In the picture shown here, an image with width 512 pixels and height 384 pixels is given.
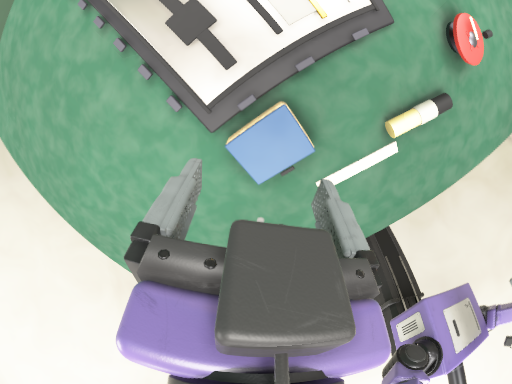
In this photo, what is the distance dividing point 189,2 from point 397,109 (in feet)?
1.076

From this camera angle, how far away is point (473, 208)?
81.1cm

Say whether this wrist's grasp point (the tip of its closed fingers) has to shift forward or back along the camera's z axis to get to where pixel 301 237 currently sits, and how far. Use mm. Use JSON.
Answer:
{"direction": "back", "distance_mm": 104}

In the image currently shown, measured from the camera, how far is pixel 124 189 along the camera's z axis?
34.5 cm

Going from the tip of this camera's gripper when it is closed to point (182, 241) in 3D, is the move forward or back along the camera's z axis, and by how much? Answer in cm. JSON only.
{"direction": "back", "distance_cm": 8.7}

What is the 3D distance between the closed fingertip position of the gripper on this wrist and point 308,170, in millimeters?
173

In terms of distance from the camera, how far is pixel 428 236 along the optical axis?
3.320 feet

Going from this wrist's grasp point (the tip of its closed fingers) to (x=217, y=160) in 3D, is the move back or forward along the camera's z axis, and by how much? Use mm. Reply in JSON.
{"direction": "forward", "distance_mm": 145}

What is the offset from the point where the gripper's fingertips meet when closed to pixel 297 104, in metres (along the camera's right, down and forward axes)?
(0.053, -0.112, 0.089)

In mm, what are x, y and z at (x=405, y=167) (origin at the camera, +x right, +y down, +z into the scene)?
(279, -46, 293)

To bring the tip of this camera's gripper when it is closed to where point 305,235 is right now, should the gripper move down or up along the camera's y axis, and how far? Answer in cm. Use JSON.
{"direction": "down", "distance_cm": 2.0}

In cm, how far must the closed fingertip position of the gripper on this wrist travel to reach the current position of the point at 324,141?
17.0

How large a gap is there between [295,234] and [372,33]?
0.965 ft

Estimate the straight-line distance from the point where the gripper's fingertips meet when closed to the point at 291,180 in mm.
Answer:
173

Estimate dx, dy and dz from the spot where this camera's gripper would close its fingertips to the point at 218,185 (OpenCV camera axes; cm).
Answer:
(-6.8, -0.4, 17.4)

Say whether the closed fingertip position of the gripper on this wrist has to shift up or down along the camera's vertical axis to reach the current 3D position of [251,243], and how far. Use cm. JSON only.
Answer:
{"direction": "down", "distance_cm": 2.0}

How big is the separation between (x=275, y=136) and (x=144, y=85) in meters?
0.208

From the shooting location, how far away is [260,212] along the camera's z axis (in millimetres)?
366

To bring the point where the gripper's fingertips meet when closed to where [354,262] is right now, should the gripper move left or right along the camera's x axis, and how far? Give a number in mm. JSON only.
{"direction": "right", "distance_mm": 39}

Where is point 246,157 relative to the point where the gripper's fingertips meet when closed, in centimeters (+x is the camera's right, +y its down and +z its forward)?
(-1.7, -4.0, 10.9)
